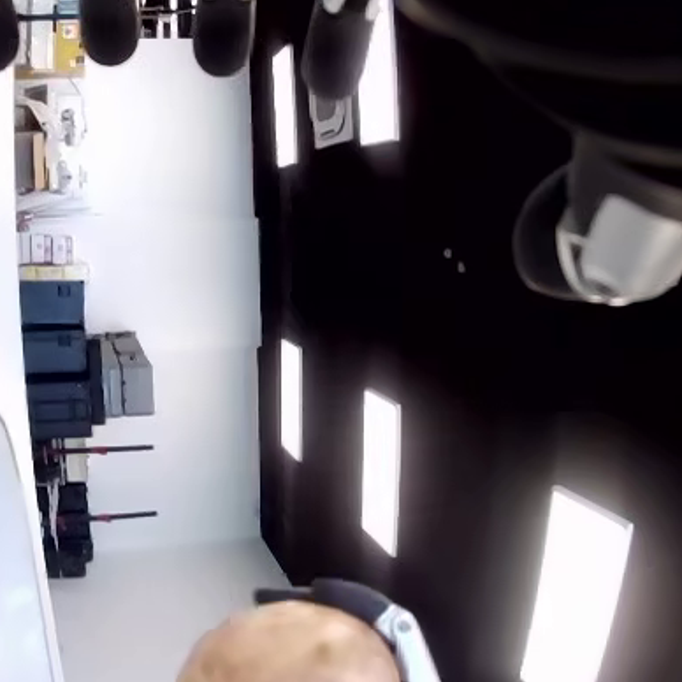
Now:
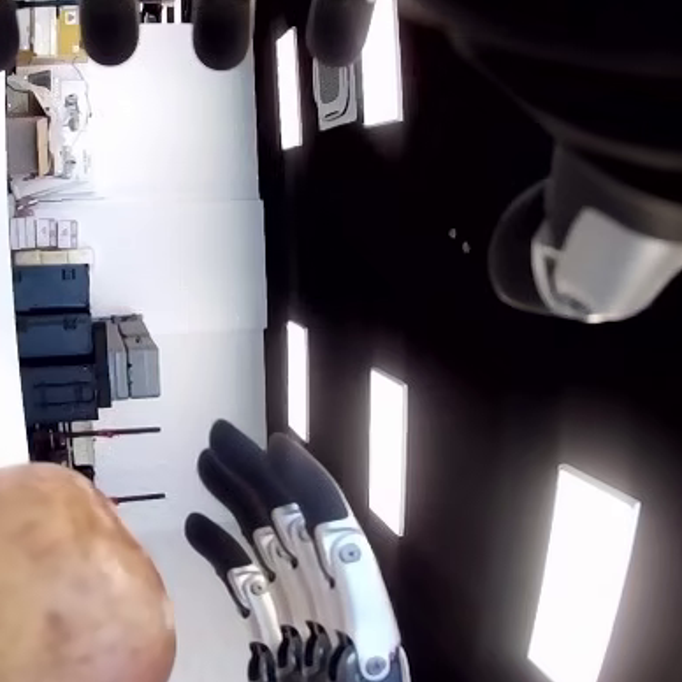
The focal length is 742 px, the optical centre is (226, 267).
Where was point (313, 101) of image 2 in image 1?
[309, 119]
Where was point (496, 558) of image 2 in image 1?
[489, 576]
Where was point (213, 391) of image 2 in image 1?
[206, 409]
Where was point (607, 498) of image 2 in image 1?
[600, 520]
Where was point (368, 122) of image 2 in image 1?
[364, 141]
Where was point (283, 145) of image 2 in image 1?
[279, 163]
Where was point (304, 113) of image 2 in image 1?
[300, 131]
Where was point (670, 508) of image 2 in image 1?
[663, 527]
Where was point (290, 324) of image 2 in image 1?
[284, 343]
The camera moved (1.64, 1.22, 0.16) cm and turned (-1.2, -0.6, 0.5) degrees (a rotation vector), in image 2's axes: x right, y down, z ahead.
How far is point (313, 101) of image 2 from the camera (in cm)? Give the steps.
Match in image 1: (309, 119)
Lens distortion: small
Without the rotation = (309, 119) rotated by (1.2, 0.6, -0.5) degrees = (316, 102)
Parallax in x = 316 - 313 = 3 px, too small to triangulate
Estimated depth ≈ 394.4 cm
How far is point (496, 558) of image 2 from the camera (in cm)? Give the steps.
Match in image 1: (489, 576)
Lens distortion: too large to triangulate
Estimated depth ≈ 264.4 cm
